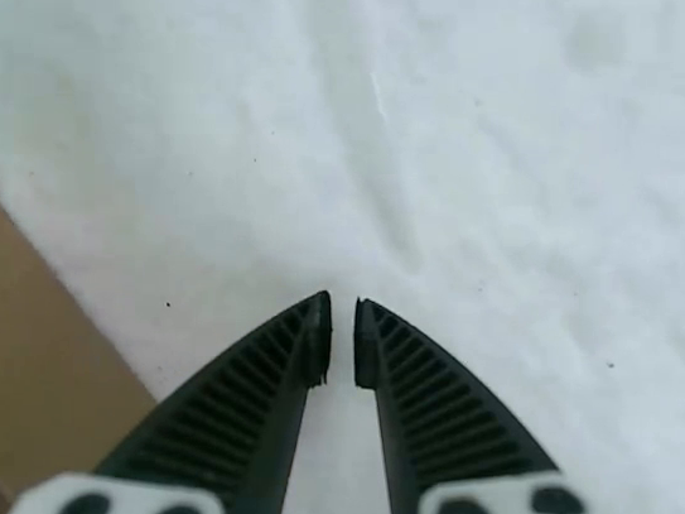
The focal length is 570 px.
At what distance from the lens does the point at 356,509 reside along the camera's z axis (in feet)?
0.534

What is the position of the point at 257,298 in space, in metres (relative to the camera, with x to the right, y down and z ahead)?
(-0.022, 0.011, 0.149)

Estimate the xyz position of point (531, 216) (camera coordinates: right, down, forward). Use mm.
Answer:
(44, -9, 133)

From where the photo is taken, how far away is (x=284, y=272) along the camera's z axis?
0.146 metres

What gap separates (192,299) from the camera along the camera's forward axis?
0.499 feet

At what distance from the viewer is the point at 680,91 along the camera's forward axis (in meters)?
0.120

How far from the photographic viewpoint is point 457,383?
105 mm

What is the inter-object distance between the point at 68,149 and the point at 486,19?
0.346ft

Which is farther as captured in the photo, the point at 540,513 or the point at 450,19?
the point at 450,19

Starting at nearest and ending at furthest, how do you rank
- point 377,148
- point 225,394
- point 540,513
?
1. point 540,513
2. point 225,394
3. point 377,148

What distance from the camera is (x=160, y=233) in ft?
0.486

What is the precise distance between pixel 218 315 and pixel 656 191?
0.360 feet

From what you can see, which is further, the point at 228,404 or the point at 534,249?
the point at 534,249

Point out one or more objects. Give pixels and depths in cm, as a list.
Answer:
- box (17, 345): 13.1 cm

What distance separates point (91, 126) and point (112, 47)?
0.066ft

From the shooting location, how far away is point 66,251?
15.4cm

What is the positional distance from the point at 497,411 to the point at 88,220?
0.368 ft

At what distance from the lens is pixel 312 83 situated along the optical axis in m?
0.132
